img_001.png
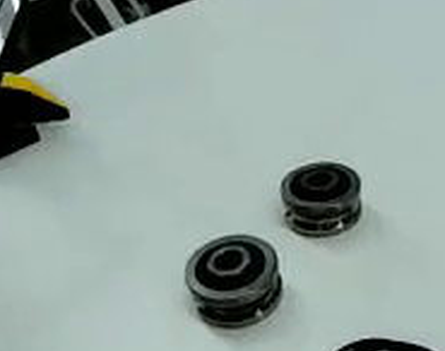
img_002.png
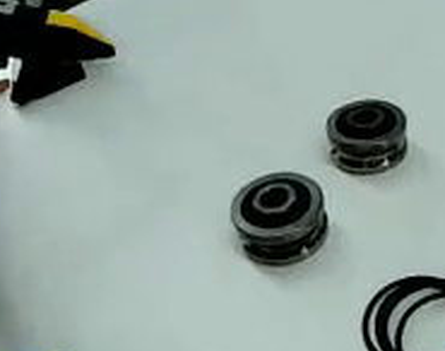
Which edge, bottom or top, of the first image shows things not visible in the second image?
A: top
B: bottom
A
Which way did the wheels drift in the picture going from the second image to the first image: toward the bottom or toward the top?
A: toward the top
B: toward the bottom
B
